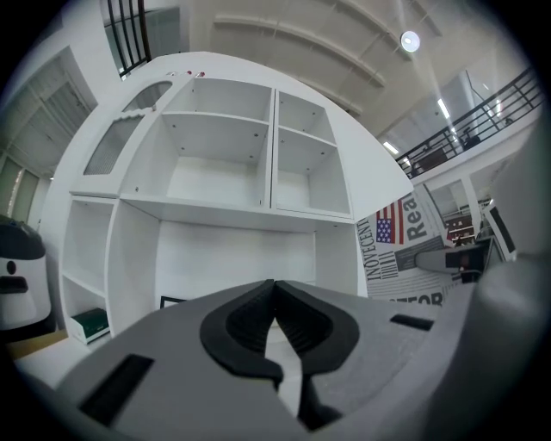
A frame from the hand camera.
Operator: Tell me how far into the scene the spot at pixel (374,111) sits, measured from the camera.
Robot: 3.461 meters
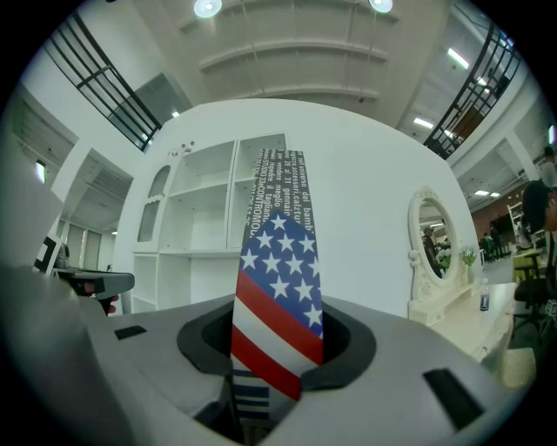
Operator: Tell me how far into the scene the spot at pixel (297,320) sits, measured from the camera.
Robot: 0.065 meters
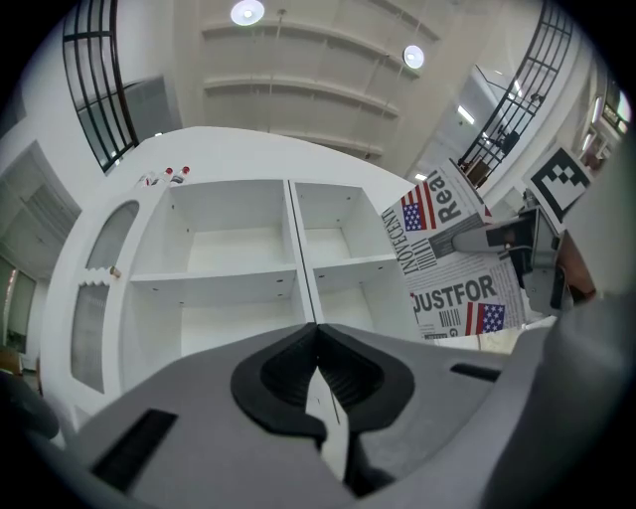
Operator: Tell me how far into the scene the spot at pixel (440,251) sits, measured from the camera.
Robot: 0.190 meters
